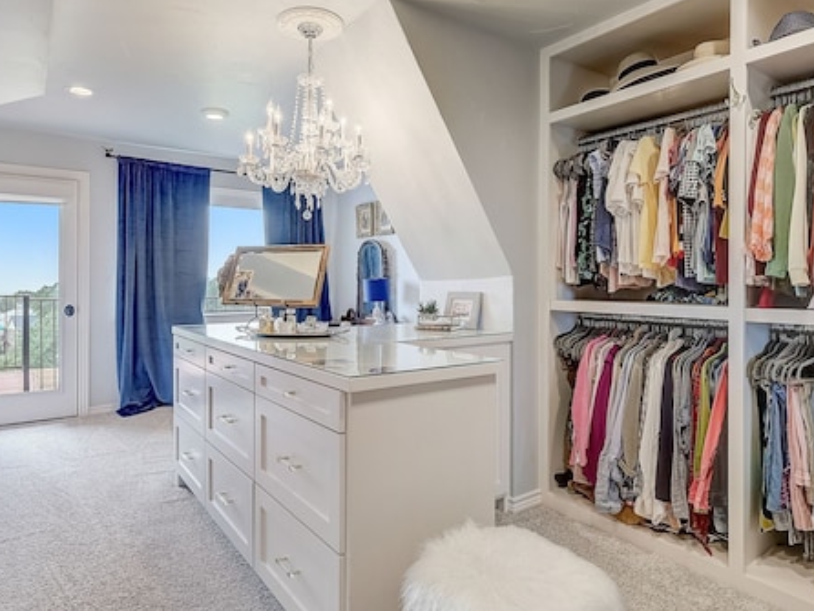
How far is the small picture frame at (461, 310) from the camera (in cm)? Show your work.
Endpoints: (444, 311), (481, 311)
True size ~ 20.0 cm
Size in the image = 481 - 444 = 37 px
Focal length ~ 530 px
Distance = focal length * true size / size in the image = 530 * 20.0 / 37 = 286.5 cm
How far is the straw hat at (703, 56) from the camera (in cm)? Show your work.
Endpoints: (677, 68), (729, 50)
True size ~ 21.8 cm
Size in the image = sqrt((729 - 677)**2 + (68 - 50)**2) = 55 px
Distance = focal length * true size / size in the image = 530 * 21.8 / 55 = 210.1 cm
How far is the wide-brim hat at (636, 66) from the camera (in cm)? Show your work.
Endpoints: (613, 83), (657, 60)
True size ~ 22.4 cm
Size in the image = sqrt((657 - 613)**2 + (83 - 60)**2) = 50 px
Distance = focal length * true size / size in the image = 530 * 22.4 / 50 = 237.4 cm
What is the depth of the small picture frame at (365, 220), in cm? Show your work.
Endpoints: (365, 202), (367, 237)
True size ~ 32.8 cm
Size in the image = sqrt((367 - 365)**2 + (237 - 202)**2) = 35 px
Distance = focal length * true size / size in the image = 530 * 32.8 / 35 = 496.7 cm
